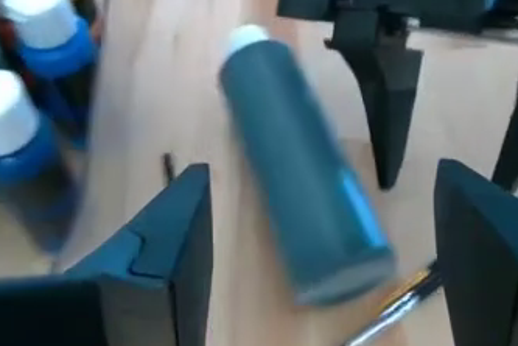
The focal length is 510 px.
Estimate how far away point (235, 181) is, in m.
0.279
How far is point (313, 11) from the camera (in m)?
0.245
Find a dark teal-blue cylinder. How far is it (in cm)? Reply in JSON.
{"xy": [336, 254], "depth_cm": 20.8}
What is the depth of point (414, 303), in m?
0.234
